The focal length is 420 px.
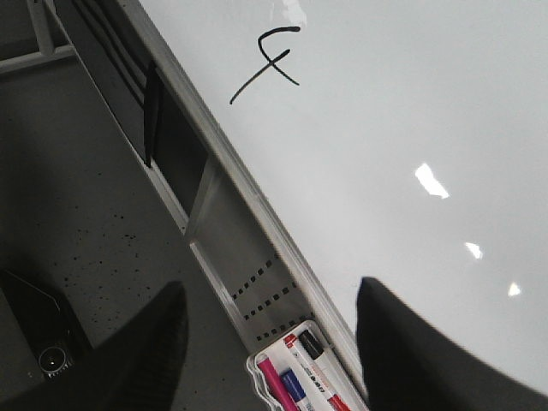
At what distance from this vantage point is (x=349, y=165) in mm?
338

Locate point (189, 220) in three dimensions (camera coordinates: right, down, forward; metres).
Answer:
(-0.146, 0.040, 0.698)

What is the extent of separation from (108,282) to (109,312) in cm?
7.7

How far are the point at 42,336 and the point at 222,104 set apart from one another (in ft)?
2.436

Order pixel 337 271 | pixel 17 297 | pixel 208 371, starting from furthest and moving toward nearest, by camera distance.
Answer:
pixel 208 371, pixel 17 297, pixel 337 271

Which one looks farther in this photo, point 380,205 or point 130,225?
point 130,225

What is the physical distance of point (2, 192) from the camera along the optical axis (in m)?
1.124

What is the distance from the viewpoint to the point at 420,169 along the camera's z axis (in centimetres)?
31.4

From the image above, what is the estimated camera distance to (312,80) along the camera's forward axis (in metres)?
0.346

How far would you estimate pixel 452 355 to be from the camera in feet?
0.252

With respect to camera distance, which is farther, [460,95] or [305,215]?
[305,215]

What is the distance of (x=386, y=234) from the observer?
328mm

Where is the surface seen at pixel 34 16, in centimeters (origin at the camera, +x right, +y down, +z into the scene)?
(-63.8, -47.3, 111.0)

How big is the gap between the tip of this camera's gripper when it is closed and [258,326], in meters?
0.585

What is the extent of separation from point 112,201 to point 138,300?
292 millimetres

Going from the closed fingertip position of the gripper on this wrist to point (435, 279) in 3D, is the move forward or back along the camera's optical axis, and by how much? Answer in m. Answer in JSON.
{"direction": "forward", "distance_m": 0.197}

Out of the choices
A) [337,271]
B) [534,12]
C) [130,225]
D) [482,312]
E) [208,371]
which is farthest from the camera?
[130,225]

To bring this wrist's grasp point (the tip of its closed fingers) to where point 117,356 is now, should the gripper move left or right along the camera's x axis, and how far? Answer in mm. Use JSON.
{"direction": "left", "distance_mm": 30}

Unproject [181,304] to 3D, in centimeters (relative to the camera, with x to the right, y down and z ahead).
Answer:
(-2.3, 2.6, 10.0)

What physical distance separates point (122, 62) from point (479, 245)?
545mm

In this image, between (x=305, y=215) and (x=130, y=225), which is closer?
(x=305, y=215)

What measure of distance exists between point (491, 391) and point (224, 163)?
336 millimetres

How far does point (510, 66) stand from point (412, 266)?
0.509 feet

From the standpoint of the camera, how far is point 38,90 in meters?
1.262

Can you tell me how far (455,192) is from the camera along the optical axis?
0.997ft

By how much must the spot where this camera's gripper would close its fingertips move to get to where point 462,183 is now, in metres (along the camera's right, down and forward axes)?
(0.132, -0.041, 0.185)

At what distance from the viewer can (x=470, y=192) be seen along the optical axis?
30.0 cm
